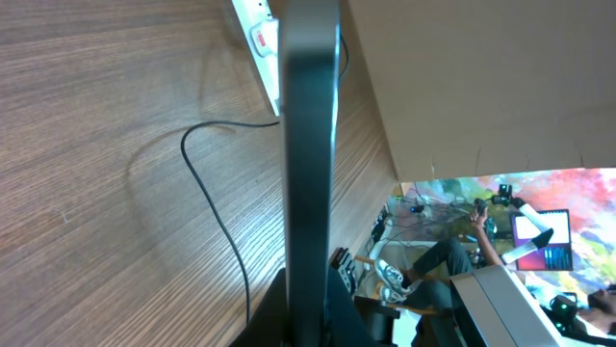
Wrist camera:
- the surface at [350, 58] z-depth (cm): 78
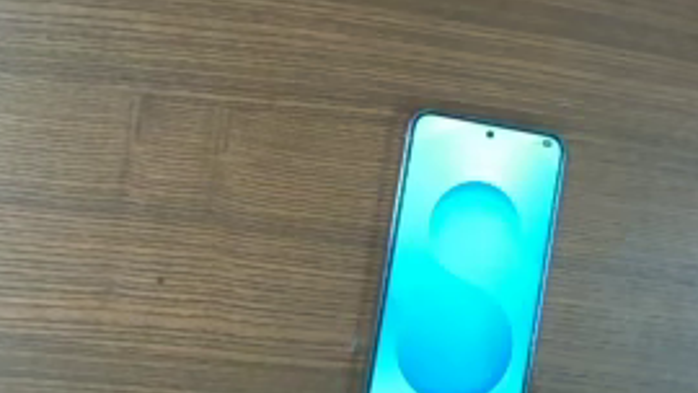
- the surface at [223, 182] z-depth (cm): 34
